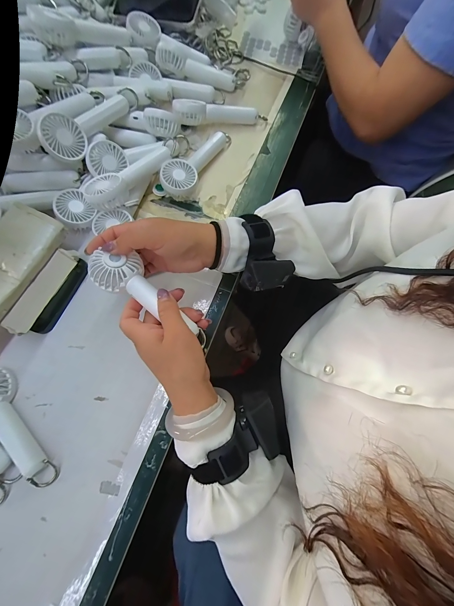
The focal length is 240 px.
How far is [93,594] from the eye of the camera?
266mm

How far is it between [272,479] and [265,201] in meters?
0.385

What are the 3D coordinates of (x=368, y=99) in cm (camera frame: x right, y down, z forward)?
(22.6, -32.4, 38.9)

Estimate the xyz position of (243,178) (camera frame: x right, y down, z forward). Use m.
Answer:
(0.029, -0.213, 0.419)

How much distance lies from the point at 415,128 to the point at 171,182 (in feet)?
1.491

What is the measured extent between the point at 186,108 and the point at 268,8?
0.402 metres

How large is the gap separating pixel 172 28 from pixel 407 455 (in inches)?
27.41

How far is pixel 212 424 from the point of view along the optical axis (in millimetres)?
234

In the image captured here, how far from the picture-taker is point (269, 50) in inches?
19.96

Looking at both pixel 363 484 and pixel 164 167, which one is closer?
pixel 363 484

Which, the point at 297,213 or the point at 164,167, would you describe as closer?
the point at 297,213

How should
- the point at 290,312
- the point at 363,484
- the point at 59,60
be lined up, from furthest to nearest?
the point at 290,312 > the point at 59,60 > the point at 363,484

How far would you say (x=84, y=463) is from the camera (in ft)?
0.979

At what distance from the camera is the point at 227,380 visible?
1.648 ft

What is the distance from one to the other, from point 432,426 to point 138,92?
0.553 meters

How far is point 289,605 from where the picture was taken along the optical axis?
19.7cm

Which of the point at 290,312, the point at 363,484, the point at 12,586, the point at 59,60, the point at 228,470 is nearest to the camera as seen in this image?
the point at 363,484

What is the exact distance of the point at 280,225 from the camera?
30.4 centimetres

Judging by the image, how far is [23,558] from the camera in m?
0.270

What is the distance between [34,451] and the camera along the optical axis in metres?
0.291

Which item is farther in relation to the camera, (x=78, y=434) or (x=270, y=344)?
(x=270, y=344)

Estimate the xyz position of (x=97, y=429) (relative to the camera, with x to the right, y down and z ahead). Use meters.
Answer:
(-0.163, 0.159, 0.308)

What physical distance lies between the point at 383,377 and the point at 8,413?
1.371ft
